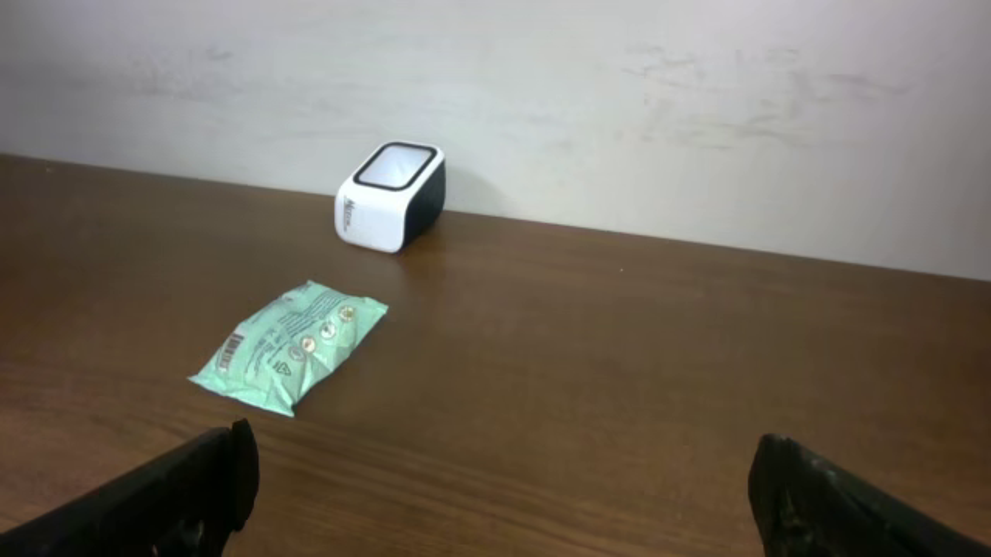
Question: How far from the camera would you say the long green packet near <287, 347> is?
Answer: Maybe 33.5 centimetres.

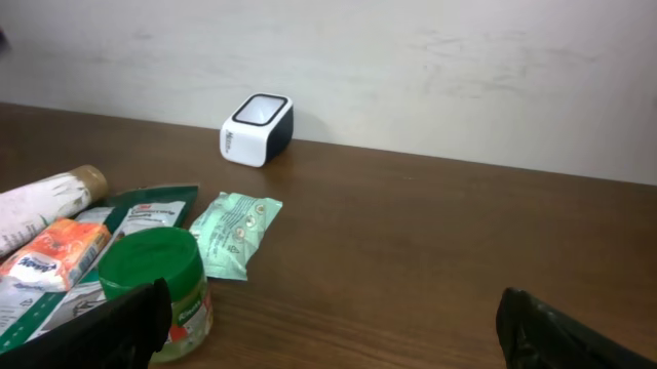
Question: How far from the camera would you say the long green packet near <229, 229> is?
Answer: Maybe 33.7 centimetres.

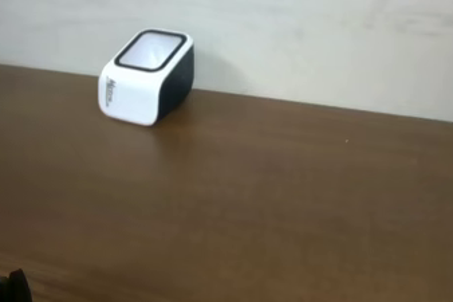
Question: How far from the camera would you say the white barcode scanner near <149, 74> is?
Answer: Maybe 52.7 centimetres.

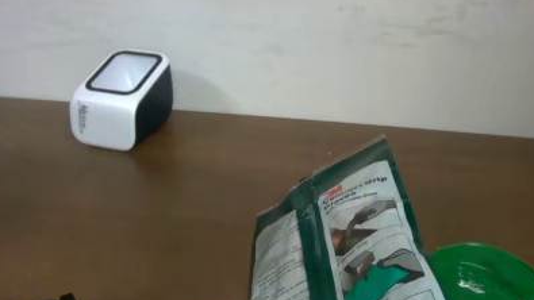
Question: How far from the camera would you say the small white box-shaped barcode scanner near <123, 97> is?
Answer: Maybe 51.0 centimetres.

